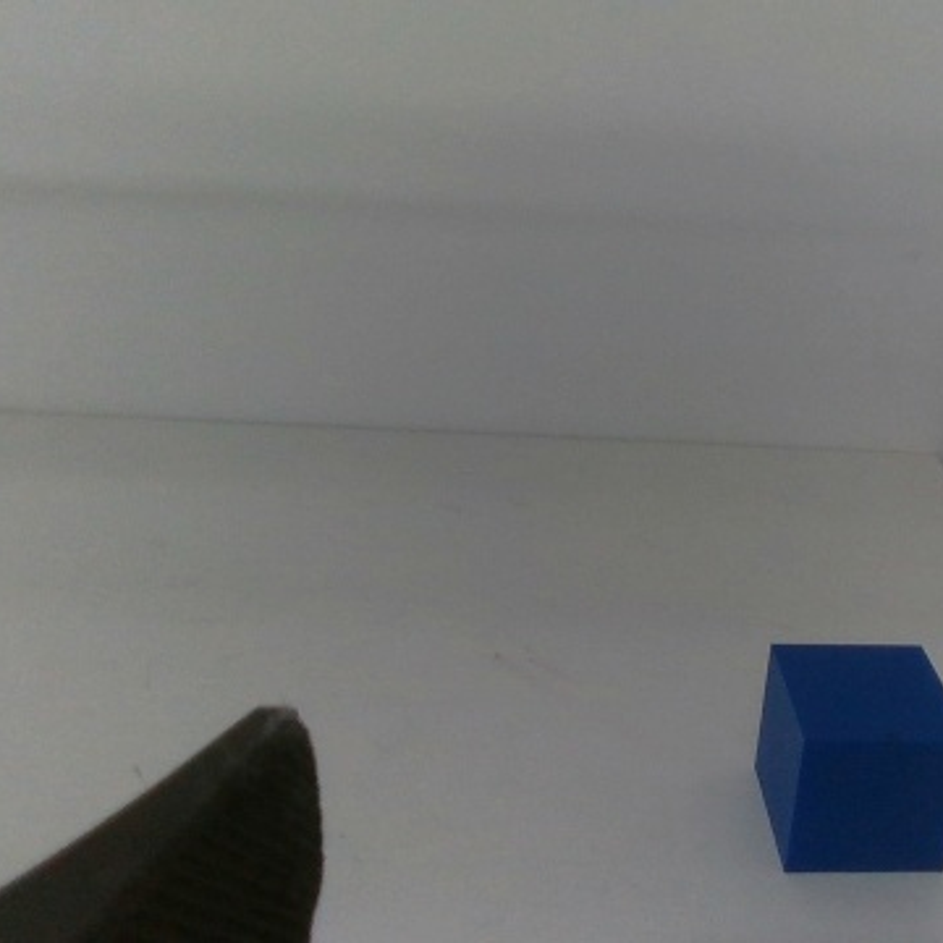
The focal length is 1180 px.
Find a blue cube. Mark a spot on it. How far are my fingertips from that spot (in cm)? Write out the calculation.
Where the fingertips would meet: pixel (676, 797), depth: about 11.9 cm
Blue cube: pixel (863, 755), depth: about 33.4 cm
Forward = object depth - fingertip depth = 33.4 - 11.9 = 21.5 cm
Right of the fingertips: about 6.6 cm
Down from the fingertips: about 4.6 cm
Distance = sqrt(forward^2 + right^2 + down^2) = sqrt(21.5^2 + 6.6^2 + 4.6^2) = 23.0 cm
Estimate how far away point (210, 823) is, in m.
0.091
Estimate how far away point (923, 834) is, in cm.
34.9
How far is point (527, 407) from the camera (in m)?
0.651
